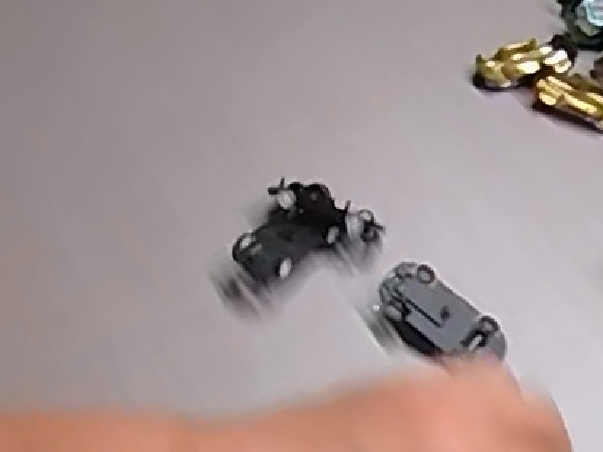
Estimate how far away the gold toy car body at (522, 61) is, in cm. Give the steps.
Opposite edges: (472, 79), (571, 57)
Actual size ≈ 6.6 cm
Size in pixels = √((571 - 472)² + (79 - 57)²) = 101 px
Focal length ≈ 890 px
Distance from the camera = focal length · actual size / size in pixels = 890 · 6.6 / 101 = 58.2 cm
